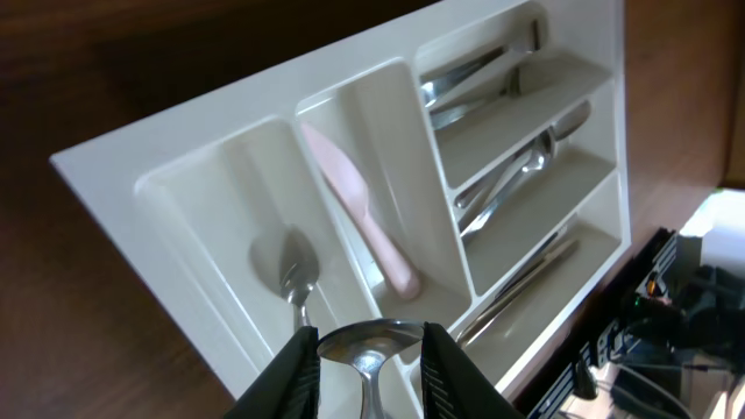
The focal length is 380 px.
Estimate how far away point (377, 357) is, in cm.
10.9
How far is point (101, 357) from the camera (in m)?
0.202
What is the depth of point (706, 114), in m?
0.682
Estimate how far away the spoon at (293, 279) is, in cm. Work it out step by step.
Real size ≈ 2.4 cm
Endpoints: (281, 278), (315, 282)
Size in the image = √((315 − 281)² + (282 − 278)²) = 34 px
Depth = focal length × real size / size in the image = 380 × 2.4 / 34 = 26.8 cm
